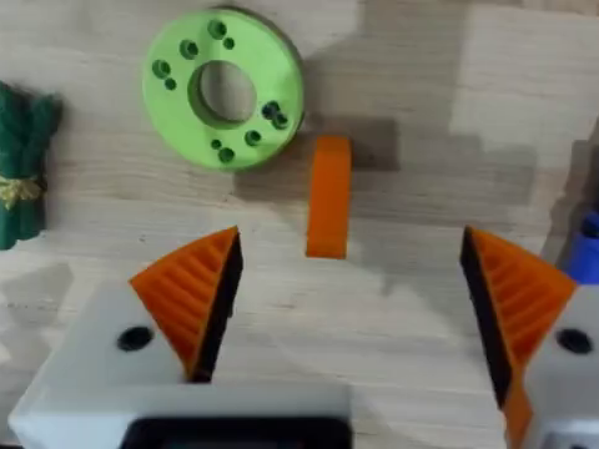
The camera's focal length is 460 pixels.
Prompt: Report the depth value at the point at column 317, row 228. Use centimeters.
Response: Around 21.9 cm.

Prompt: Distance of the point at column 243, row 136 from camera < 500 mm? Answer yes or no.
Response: Yes

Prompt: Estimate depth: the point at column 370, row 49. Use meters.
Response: Looks like 0.257 m.

